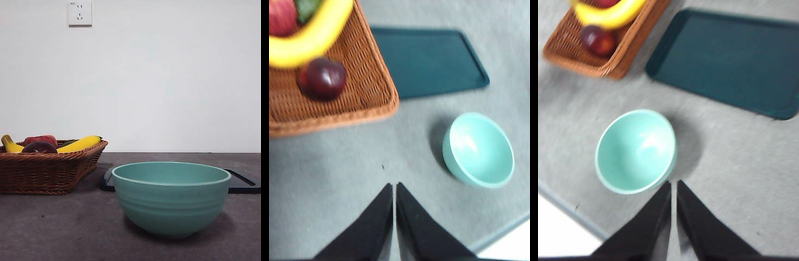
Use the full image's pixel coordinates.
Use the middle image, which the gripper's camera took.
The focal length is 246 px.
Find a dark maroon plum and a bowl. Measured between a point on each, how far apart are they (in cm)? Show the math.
Dark maroon plum: pixel (322, 78), depth: about 30.6 cm
Bowl: pixel (479, 149), depth: about 45.3 cm
Difference in the image plane: about 26.4 cm
Depth difference = 45.3 - 30.6 = 14.7 cm
Total distance = sqrt(difference in the image plane^2 + depth difference^2) = sqrt(26.4^2 + 14.7^2) = 30.2 cm
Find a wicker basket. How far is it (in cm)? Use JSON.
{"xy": [374, 70], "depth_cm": 36.8}
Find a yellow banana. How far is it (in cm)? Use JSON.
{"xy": [298, 44], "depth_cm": 33.6}
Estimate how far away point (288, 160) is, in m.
0.32
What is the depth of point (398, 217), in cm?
11.3
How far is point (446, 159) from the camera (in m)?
0.39
